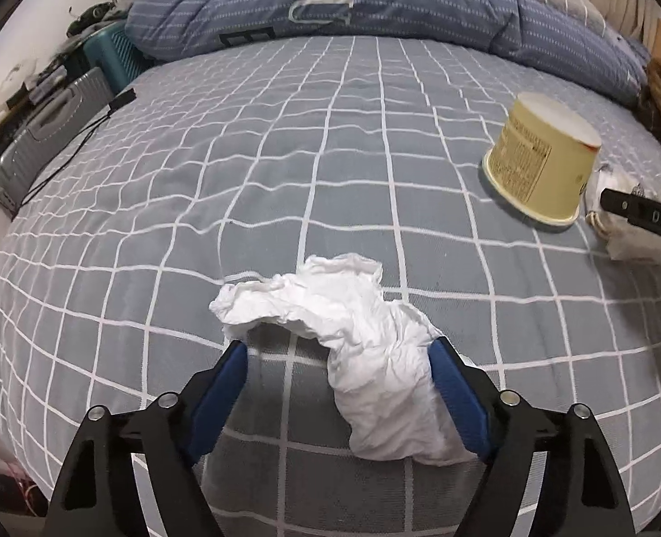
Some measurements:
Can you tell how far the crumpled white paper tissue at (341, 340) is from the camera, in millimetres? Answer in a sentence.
The image puts the crumpled white paper tissue at (341, 340) at a depth of 97 millimetres.
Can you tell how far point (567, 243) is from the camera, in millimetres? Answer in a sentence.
The image puts point (567, 243) at a depth of 139 millimetres.
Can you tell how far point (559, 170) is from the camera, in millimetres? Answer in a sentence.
The image puts point (559, 170) at a depth of 115 millimetres.
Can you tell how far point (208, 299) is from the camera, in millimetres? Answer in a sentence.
The image puts point (208, 299) at a depth of 131 millimetres.
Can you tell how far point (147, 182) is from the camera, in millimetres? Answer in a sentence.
The image puts point (147, 182) at a depth of 202 millimetres.
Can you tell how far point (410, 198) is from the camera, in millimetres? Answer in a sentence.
The image puts point (410, 198) at a depth of 161 millimetres.
